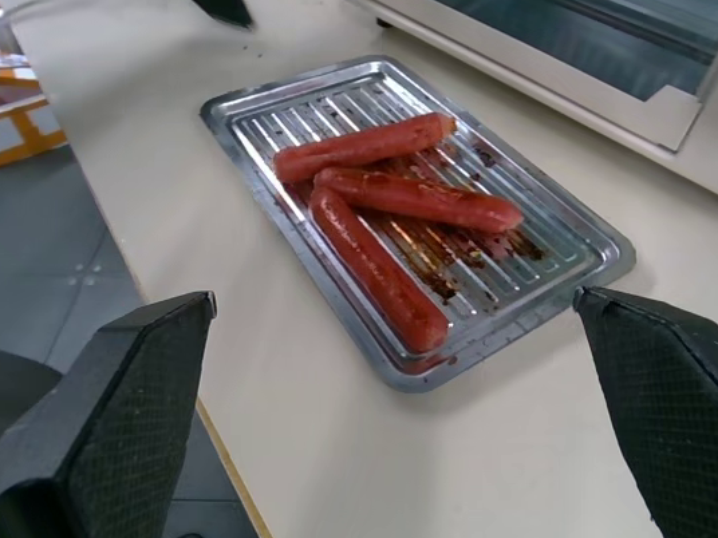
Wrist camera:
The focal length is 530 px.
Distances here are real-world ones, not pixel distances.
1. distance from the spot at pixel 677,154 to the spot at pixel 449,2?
167 millimeters.
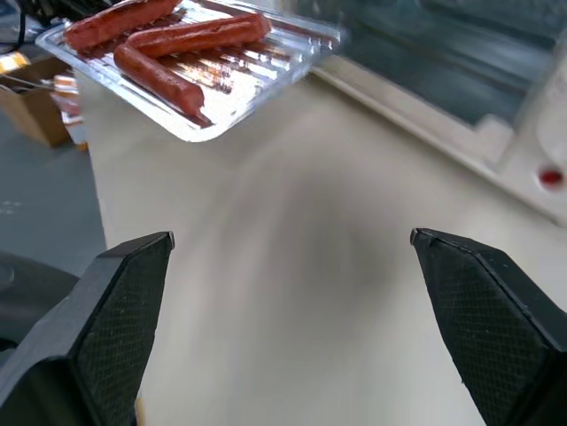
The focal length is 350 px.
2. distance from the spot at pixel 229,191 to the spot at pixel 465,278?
198 millimeters.
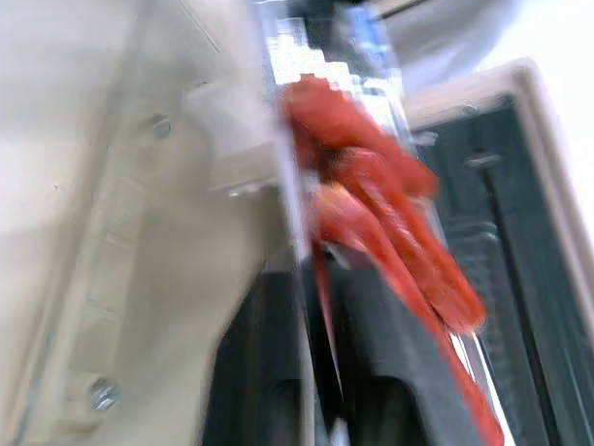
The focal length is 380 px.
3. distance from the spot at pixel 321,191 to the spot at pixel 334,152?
16 millimeters.
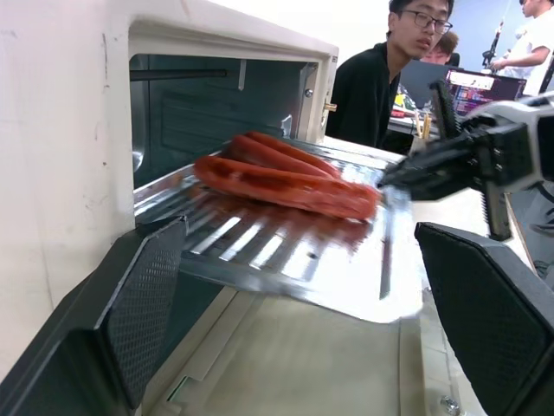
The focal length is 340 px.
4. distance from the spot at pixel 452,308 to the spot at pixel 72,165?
107 millimeters.
